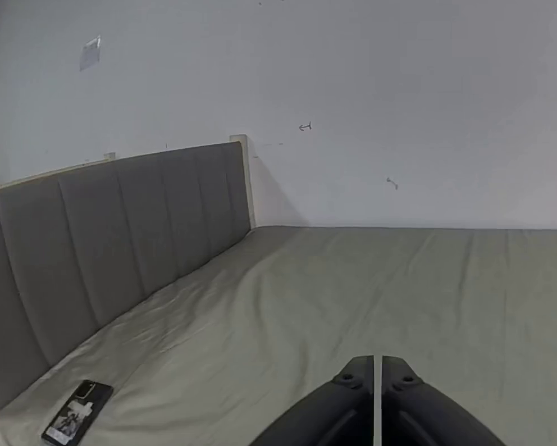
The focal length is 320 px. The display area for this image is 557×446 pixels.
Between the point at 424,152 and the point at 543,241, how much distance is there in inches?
21.09

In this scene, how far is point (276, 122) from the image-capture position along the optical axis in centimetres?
125.3

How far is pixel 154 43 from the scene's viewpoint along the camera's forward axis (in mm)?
1389

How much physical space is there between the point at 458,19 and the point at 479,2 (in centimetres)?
11.2

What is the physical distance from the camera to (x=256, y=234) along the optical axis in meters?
1.260

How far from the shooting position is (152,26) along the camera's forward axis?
4.497ft

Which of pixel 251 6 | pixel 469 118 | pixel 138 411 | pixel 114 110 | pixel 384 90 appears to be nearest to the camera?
pixel 138 411

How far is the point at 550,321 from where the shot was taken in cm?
42.7

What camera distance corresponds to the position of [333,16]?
1.043 m

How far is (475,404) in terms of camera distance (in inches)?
12.73

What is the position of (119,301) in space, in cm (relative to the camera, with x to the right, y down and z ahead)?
(-40.2, 18.4, 73.5)

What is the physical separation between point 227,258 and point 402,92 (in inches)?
32.67

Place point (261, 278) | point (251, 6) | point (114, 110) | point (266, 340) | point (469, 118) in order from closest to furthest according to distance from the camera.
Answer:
1. point (266, 340)
2. point (261, 278)
3. point (469, 118)
4. point (251, 6)
5. point (114, 110)

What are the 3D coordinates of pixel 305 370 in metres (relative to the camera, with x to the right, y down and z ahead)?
(0.032, 0.234, 0.479)

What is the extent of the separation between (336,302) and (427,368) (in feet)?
0.913

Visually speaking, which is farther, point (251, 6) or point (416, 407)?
point (251, 6)

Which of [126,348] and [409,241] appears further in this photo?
[409,241]

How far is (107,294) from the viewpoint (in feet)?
2.305

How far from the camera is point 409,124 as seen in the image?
1.043 metres

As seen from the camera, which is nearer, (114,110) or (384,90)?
(384,90)

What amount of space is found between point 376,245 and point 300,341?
0.523 meters

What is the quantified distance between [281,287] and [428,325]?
14.56 inches

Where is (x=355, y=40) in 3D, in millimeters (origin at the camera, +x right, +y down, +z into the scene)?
(245, -677, 1037)
